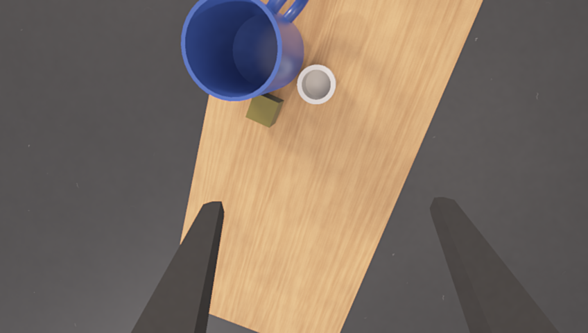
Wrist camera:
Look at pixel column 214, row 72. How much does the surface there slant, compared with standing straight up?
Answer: 0°
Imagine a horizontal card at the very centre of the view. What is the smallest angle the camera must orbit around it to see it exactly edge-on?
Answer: 70°
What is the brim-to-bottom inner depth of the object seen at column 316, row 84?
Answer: 2.1cm
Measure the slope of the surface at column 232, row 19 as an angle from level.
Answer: 90°
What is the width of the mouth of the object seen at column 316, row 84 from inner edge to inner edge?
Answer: 2.7cm
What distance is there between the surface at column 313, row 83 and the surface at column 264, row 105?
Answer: 5.3cm
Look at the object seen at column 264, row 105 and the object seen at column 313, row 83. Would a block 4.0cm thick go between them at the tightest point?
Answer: no
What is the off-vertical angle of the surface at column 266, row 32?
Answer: 90°
